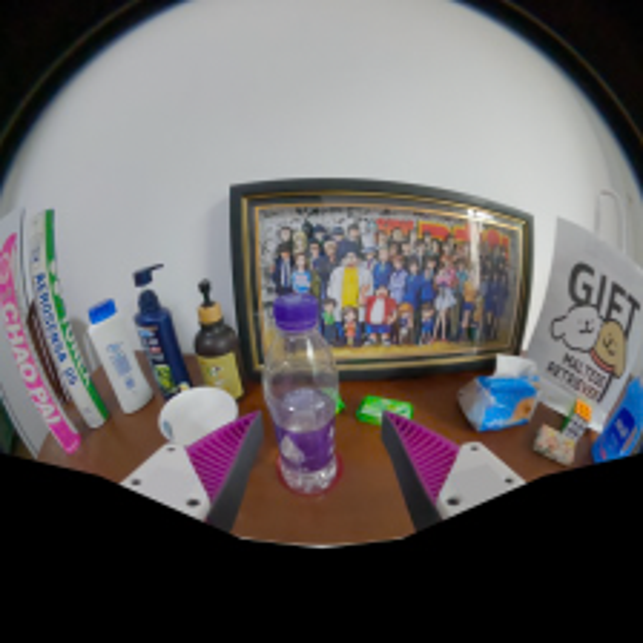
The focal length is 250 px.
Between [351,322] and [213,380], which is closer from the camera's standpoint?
[213,380]

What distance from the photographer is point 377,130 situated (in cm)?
35.7

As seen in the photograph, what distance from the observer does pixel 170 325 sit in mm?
331

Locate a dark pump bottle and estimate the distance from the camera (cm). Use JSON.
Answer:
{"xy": [156, 331], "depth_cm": 31.4}

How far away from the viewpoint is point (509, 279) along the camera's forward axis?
41.4 centimetres

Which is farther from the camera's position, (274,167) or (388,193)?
(274,167)

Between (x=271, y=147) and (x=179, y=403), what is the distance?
1.425 ft

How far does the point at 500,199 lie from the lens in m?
0.402

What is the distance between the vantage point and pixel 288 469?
9.29 inches

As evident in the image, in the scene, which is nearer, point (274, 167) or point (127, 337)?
point (127, 337)

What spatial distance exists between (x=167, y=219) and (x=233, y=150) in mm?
191

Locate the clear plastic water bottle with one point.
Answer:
(302,403)

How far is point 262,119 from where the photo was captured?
341mm

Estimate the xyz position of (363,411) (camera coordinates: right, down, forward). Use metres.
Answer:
(0.059, 0.136, 0.352)

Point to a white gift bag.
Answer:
(589, 325)

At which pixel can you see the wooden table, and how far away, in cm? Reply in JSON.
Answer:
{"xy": [345, 506], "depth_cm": 23.3}

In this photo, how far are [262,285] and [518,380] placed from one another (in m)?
0.445

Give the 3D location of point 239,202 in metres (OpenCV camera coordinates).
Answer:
(-0.132, -0.187, 0.351)

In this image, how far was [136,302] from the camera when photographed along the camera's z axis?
0.472 m

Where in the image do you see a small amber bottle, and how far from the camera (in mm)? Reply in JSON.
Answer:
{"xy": [216, 351], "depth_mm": 341}

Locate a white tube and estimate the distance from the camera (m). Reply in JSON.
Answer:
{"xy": [119, 357], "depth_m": 0.307}

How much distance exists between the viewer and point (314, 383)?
179mm

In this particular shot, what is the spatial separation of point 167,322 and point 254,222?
0.208 metres
